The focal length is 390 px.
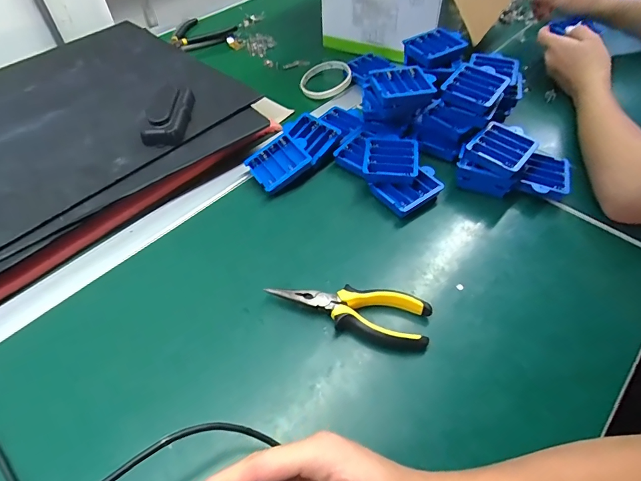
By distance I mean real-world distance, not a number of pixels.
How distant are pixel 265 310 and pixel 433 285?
17.5cm

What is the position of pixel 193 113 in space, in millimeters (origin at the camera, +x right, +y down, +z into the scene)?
(-168, -168, 521)

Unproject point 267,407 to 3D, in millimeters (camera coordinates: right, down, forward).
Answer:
(-46, 144, 337)

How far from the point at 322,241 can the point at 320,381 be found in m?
0.17

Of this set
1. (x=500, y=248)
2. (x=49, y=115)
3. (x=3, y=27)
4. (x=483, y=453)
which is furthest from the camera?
(x=3, y=27)

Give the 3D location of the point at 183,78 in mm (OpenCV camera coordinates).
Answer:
(-197, -233, 565)

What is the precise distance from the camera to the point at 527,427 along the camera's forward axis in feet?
1.04

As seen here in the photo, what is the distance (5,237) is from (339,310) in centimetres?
34.5

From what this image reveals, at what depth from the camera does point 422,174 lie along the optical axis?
479mm

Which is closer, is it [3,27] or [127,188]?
[127,188]

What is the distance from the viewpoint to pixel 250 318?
0.39 m

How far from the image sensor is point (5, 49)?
0.81 meters

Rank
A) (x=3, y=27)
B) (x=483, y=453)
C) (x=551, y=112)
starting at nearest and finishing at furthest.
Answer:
(x=483, y=453) < (x=551, y=112) < (x=3, y=27)

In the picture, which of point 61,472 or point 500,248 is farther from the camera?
point 500,248

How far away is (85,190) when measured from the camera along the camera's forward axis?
1.418 ft

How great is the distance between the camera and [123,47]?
0.61m

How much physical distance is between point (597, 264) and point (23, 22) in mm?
1098

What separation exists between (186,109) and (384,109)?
0.25 meters

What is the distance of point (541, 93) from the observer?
611mm

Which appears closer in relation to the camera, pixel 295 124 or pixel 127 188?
pixel 127 188

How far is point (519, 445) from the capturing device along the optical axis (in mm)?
306

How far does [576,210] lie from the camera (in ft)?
1.45

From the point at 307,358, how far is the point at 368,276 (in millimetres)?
113
